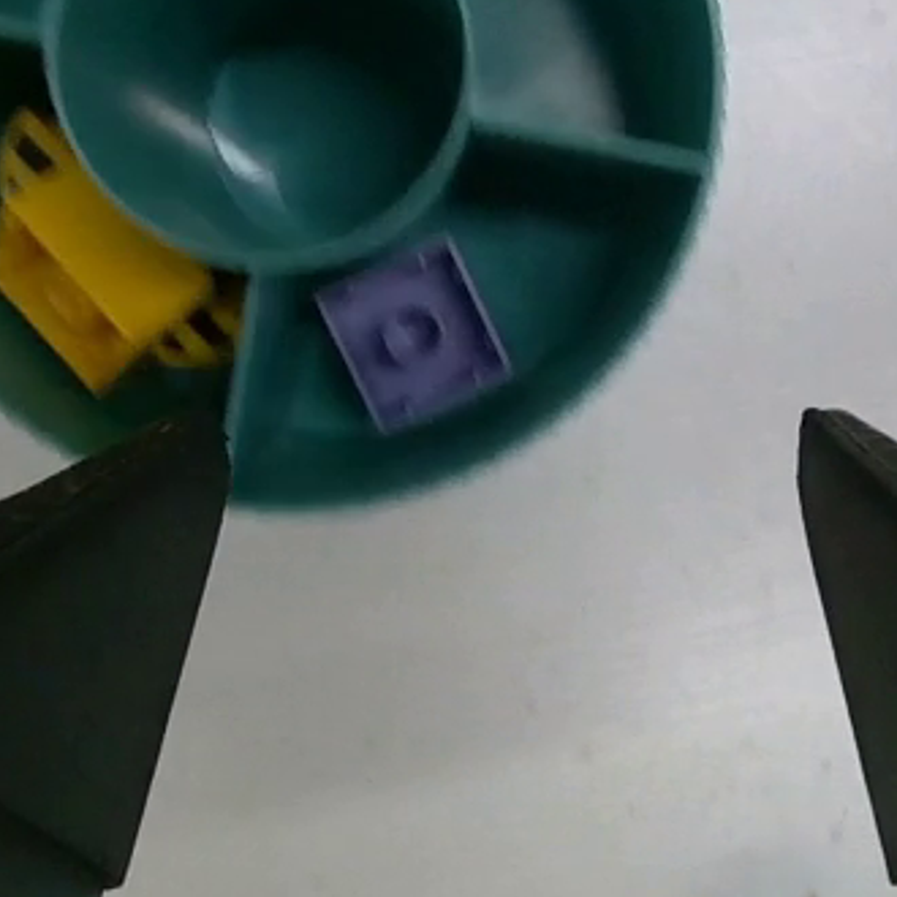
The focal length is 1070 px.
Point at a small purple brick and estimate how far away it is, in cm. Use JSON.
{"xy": [414, 335], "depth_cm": 23.8}
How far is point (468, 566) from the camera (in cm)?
28.3
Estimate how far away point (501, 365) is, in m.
0.23
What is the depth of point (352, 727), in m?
0.28
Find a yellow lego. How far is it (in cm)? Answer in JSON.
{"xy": [112, 294], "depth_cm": 18.5}
